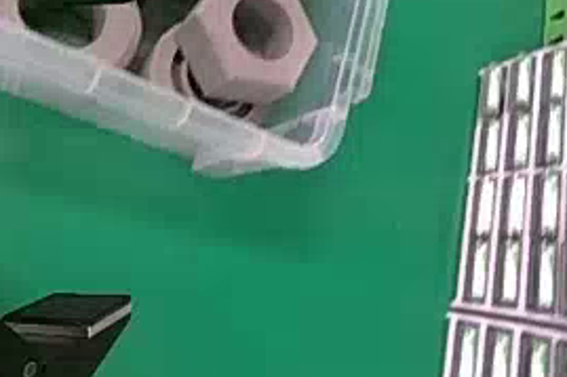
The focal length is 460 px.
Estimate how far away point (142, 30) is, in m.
0.380
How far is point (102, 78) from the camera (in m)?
0.227
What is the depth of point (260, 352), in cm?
40.4
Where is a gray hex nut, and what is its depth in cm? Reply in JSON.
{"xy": [262, 70], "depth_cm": 32.2}
